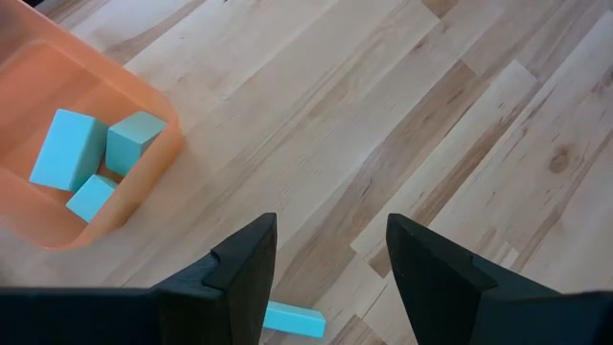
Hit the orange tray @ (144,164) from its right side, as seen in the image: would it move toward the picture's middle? No.
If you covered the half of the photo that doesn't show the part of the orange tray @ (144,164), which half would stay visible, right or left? Left.
